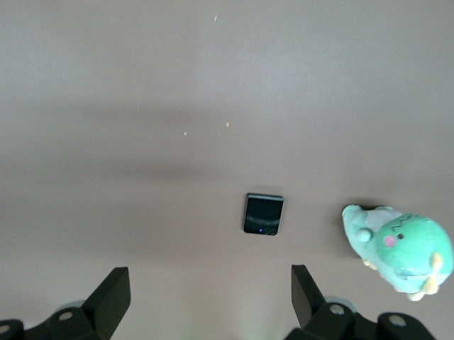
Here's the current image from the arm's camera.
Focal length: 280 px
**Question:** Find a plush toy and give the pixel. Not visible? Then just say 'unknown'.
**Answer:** x=400, y=248

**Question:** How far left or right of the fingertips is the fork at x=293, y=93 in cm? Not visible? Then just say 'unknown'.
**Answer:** unknown

